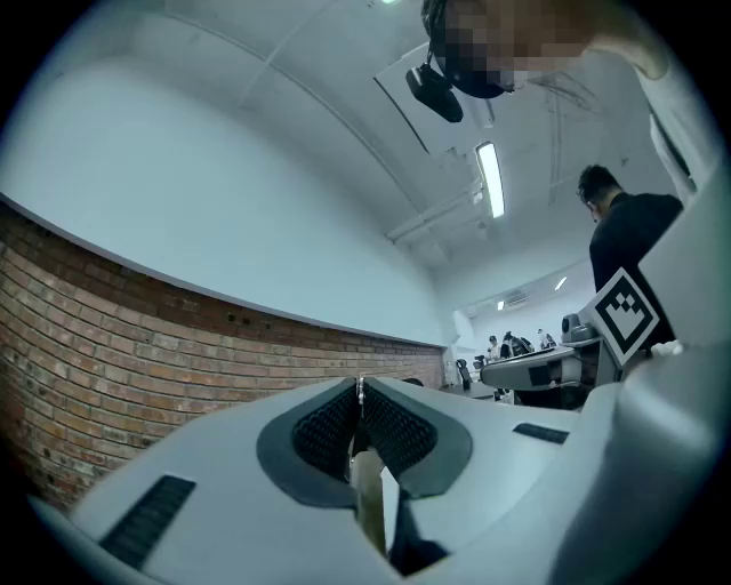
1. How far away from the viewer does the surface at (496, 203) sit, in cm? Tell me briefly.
Looking through the camera, the surface at (496, 203) is about 190.4 cm away.
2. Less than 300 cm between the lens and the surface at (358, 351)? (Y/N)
Y
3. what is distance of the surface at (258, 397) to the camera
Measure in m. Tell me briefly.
The surface at (258, 397) has a depth from the camera of 0.677 m.
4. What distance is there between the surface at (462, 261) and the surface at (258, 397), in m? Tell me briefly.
distance from the surface at (462, 261) to the surface at (258, 397) is roughly 3.915 m
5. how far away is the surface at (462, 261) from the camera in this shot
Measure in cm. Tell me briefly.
In camera coordinates, the surface at (462, 261) has a depth of 335.6 cm.
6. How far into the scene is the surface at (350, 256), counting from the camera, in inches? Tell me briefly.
Looking through the camera, the surface at (350, 256) is about 56.2 in away.
